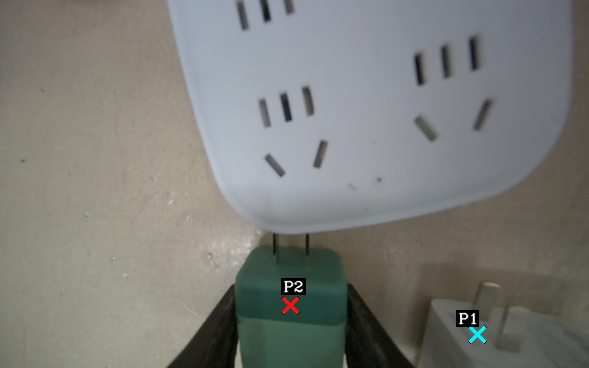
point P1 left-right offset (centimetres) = right by 6.9
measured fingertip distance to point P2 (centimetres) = 2.3
